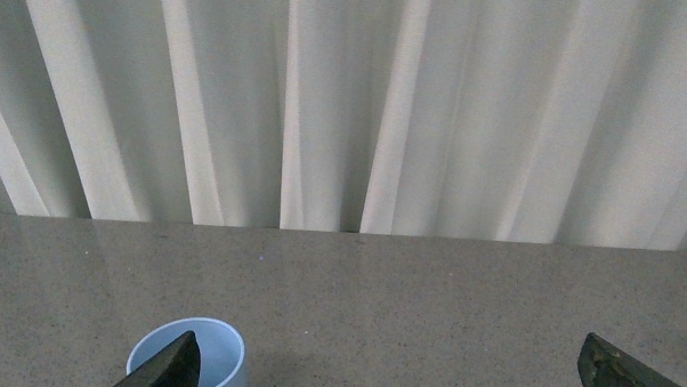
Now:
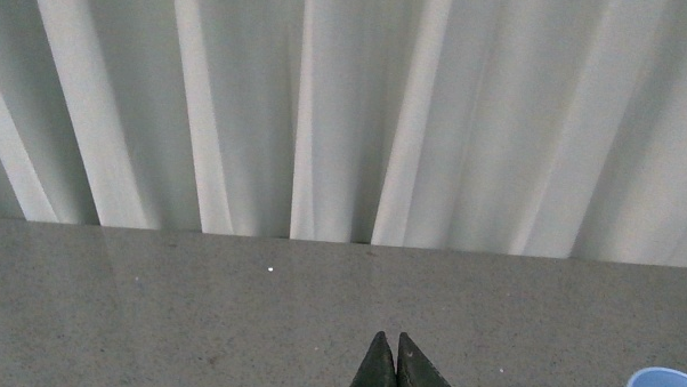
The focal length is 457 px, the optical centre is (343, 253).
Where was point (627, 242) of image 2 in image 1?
[609, 227]
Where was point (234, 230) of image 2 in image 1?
[225, 221]
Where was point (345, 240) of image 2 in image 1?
[334, 229]
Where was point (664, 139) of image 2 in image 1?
[641, 126]
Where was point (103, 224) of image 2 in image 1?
[94, 217]
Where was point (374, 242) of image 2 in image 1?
[363, 231]
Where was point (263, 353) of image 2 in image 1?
[254, 337]
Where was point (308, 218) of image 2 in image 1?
[297, 209]
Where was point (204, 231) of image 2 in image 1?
[195, 222]
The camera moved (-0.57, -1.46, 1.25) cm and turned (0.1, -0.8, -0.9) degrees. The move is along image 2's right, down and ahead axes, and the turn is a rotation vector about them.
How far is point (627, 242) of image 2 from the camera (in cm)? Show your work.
In image 1: (609, 227)
Lens distortion: small
Corrected for the turn = (609, 227) rotated by (-0.1, 0.8, 0.9) degrees = (618, 232)
Disparity in y = 232 - 242 = -10 px
Pixels from centre = 232 - 253 = -21 px
Depth = (focal length · move down - pixels from centre · move ahead) / disparity = (457 · (-1.46) - (-21) · 1.25) / (-10) = (-667.22 - (-26.25)) / (-10) = -640.97 / (-10) = 64.1 cm
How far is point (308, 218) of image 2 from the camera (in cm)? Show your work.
In image 1: (297, 209)
Lens distortion: small
Corrected for the turn = (297, 209) rotated by (-0.1, 0.8, 0.9) degrees = (304, 209)
Disparity in y = 209 - 218 = -9 px, too small to triangulate
Depth by eye ≈ 64.0 cm
